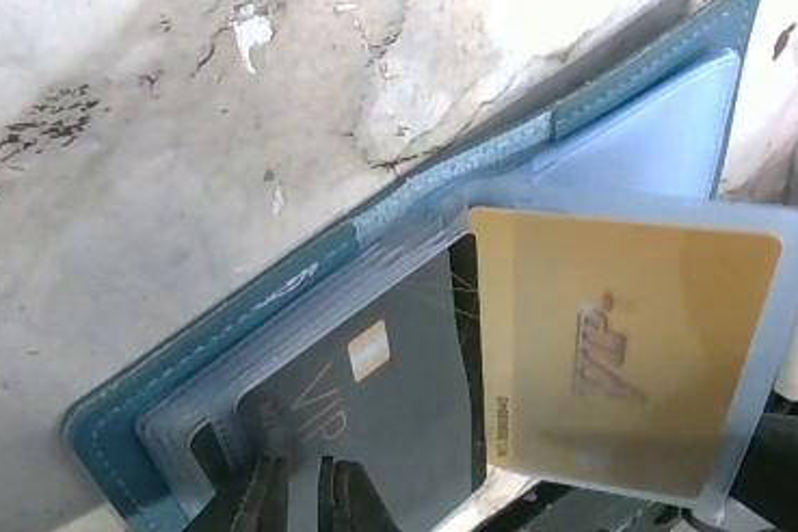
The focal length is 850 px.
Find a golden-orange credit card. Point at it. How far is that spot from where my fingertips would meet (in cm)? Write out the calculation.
Where the fingertips would meet: pixel (301, 479), depth ~ 14.9 cm
Golden-orange credit card: pixel (619, 323), depth ~ 16.4 cm
Forward = object depth - fingertip depth = 16.4 - 14.9 = 1.5 cm
Right of the fingertips ~ 6.1 cm
Down from the fingertips ~ -2.8 cm
Straight-line distance = sqrt(forward**2 + right**2 + down**2) = sqrt(1.5**2 + 6.1**2 + (-2.8)**2) = 6.9 cm
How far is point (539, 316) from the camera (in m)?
0.168
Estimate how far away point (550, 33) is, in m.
0.153
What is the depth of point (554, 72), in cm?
16.1
